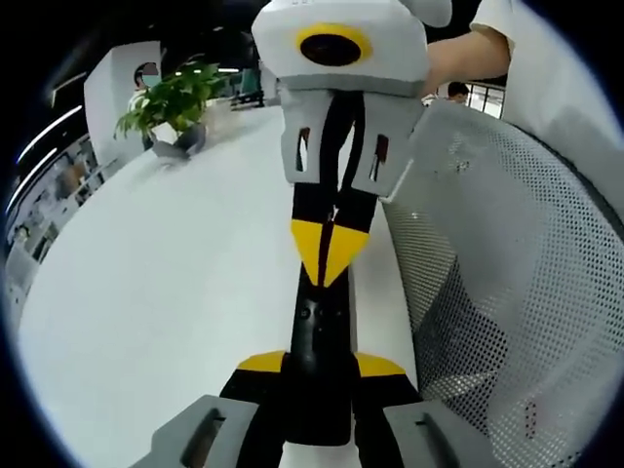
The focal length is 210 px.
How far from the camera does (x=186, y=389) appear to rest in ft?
0.33

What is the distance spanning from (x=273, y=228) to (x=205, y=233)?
87mm

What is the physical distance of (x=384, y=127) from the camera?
95mm

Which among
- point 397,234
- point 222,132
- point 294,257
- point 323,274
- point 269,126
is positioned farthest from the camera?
point 269,126

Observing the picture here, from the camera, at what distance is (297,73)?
0.08m

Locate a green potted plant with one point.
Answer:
(171, 102)

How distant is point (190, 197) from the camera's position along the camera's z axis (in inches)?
11.15

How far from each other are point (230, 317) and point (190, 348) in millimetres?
45

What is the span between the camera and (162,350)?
11.9cm

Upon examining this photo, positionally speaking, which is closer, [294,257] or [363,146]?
[363,146]

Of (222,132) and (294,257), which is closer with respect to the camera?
(294,257)

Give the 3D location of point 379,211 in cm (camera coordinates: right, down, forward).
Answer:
(7.1, -4.8, 24.4)

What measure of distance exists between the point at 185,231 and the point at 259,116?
857mm

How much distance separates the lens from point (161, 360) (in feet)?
0.37

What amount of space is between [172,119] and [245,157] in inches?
12.86

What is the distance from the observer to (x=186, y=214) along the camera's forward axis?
0.813 ft

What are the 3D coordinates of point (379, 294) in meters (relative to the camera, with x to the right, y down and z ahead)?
(0.048, 0.038, 0.165)

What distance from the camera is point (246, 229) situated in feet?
0.73

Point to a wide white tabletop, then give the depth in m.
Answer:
[146, 283], 0.165 m
